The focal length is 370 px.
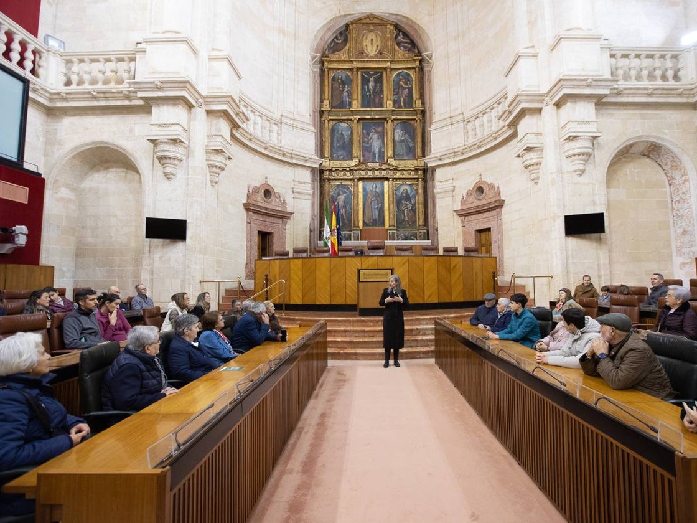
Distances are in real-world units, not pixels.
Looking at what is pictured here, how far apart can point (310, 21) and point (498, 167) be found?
9.71 meters

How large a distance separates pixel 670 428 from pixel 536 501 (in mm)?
1224

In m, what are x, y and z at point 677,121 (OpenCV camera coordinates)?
(7.87, -3.36, 8.89)

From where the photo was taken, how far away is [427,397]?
4.56m

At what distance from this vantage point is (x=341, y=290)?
9.06 m

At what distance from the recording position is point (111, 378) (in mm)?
2425

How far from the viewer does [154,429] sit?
1.74 meters

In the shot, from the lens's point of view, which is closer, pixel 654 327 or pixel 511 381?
pixel 511 381

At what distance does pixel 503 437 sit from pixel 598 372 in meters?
1.12

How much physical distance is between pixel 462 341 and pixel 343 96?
13.7 m

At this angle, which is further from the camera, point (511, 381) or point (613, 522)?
point (511, 381)

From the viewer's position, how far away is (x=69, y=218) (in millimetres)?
8882

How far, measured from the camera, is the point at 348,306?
9.06m

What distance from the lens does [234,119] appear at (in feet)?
32.1

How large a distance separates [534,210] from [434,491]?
8748 millimetres

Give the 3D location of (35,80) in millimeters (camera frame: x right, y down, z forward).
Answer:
(-6794, -3941, 8173)

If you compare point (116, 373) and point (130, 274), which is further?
point (130, 274)

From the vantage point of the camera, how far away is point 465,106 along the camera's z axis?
533 inches

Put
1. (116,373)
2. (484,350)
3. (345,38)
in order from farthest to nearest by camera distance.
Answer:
(345,38) > (484,350) > (116,373)

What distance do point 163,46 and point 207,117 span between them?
169cm

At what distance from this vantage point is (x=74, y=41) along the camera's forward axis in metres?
9.47

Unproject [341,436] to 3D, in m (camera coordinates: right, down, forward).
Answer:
(-0.07, 1.62, 3.45)

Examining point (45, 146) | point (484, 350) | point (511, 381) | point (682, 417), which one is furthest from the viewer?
point (45, 146)
